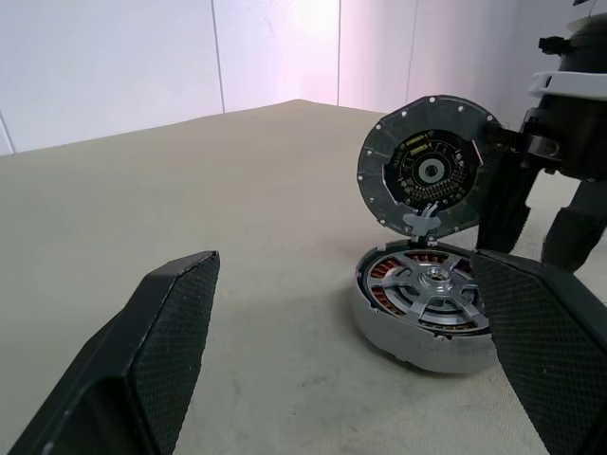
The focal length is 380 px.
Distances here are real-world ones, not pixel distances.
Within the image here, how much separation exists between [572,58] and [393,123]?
0.276ft

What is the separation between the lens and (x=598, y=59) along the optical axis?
0.517 ft

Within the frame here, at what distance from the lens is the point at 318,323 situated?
221 mm

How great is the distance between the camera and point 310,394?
7.01 inches

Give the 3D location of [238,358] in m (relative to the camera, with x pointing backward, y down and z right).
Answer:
(-0.199, 0.068, -0.035)

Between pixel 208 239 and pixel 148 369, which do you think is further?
pixel 208 239

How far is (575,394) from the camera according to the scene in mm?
64

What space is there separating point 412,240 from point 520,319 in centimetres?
14.6

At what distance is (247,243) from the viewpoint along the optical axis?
1.013 ft

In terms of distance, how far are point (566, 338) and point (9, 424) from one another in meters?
0.220

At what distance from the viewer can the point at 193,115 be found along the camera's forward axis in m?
0.766

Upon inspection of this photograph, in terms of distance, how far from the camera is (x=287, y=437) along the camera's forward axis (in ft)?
0.522

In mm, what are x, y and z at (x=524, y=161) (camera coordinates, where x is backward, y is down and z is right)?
(-178, -34, 106)

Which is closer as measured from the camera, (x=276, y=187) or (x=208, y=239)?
(x=208, y=239)

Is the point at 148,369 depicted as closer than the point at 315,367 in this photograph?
Yes

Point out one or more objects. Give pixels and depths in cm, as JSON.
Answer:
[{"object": "lid", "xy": [429, 177], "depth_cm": 20.2}, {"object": "motor housing", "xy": [423, 308], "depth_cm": 19.0}]

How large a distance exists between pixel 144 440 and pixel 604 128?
0.197 metres

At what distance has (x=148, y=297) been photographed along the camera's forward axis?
7.0 centimetres
